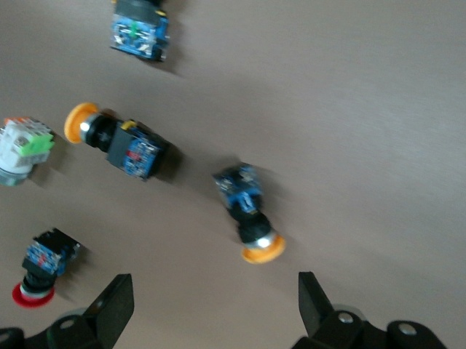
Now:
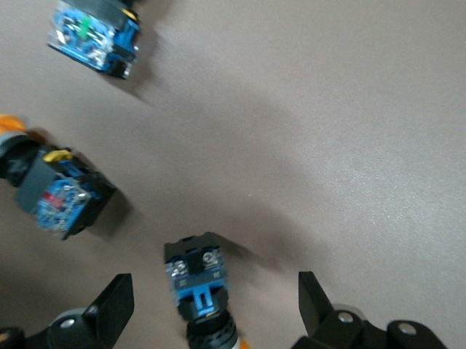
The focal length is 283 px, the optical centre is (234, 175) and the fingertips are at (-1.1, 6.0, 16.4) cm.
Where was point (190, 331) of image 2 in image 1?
[241, 225]
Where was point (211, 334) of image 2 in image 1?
[255, 226]
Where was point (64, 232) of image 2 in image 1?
[144, 176]
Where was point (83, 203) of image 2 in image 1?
[153, 154]
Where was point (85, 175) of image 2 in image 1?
[148, 136]
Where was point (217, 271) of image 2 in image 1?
[254, 184]
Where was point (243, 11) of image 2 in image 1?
out of view
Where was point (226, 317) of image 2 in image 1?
[264, 216]
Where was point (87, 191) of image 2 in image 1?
[153, 145]
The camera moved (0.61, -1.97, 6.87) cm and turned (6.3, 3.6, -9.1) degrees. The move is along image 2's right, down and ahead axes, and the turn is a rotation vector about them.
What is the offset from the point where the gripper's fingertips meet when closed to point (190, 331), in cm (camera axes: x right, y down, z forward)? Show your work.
In image 1: (241, 225)
Lens distortion: small
Corrected for the turn = (241, 225) rotated by (-6.3, -3.6, 9.1) degrees = (212, 257)
Parallax in y = 257 - 331 = -74 px
Pixels from centre = 257 - 175 = 82 px
Depth = (focal length * move down - pixels from centre * move ahead) / parallax = (283 * (-1.97) - 82 * 6.87) / (-74) = (-557.51 - 563.34) / (-74) = -1120.85 / (-74) = 15.1 cm
Right of the camera = (x - centre x) * depth / focal length = (190 - 234) * 15.1 / 283 = -2.3 cm
Down from the camera = (y - centre y) * depth / focal length = (331 - 175) * 15.1 / 283 = 8.3 cm
Offset = (right, down, depth) - fingertips = (-2.3, 8.3, 15.1) - (-1.1, 6.0, 16.4) = (-1.2, 2.3, -1.3) cm
Between the fingers? no
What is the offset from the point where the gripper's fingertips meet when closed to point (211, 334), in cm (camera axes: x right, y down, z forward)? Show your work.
In image 1: (255, 226)
Lens distortion: small
Corrected for the turn = (255, 226) rotated by (-6.3, -3.6, 9.1) degrees = (227, 260)
Parallax in y = 260 - 334 = -74 px
Pixels from centre = 260 - 175 = 85 px
Depth = (focal length * move down - pixels from centre * move ahead) / parallax = (283 * (-1.97) - 85 * 6.87) / (-74) = (-557.51 - 583.95) / (-74) = -1141.46 / (-74) = 15.4 cm
Right of the camera ≈ -1.3 cm
Down from the camera ≈ 8.8 cm
Offset = (right, down, depth) - fingertips = (-1.3, 8.8, 15.4) - (-1.1, 6.0, 16.4) = (-0.2, 2.8, -1.0) cm
Between the fingers? no
